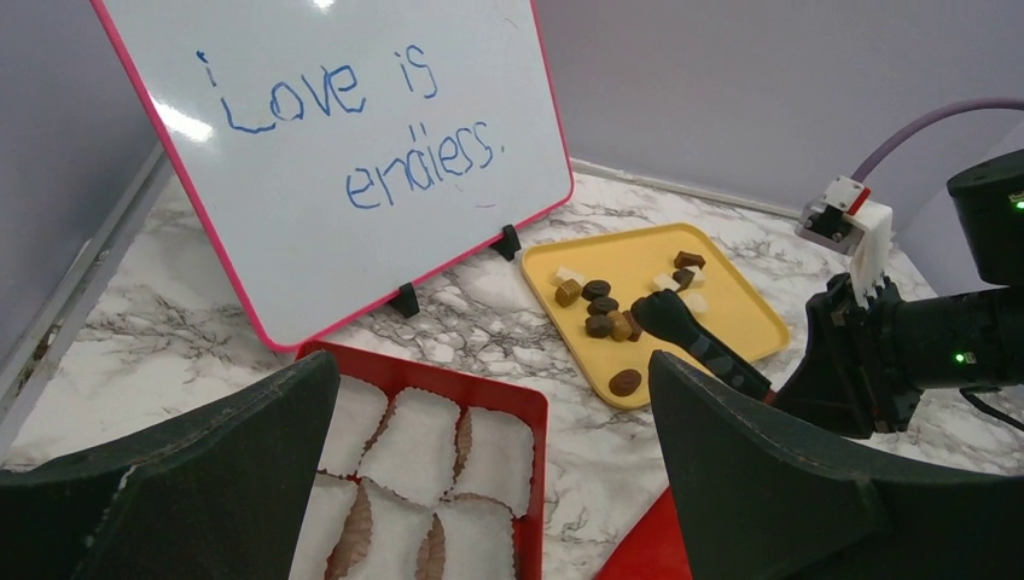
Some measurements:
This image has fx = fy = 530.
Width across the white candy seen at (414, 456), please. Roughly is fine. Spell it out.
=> Fifty-nine millimetres.
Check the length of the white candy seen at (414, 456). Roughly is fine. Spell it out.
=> Eighty-four millimetres.
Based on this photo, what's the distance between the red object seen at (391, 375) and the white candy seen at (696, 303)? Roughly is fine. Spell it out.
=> Three hundred seventy-six millimetres.
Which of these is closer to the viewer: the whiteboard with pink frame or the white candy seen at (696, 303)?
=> The whiteboard with pink frame.
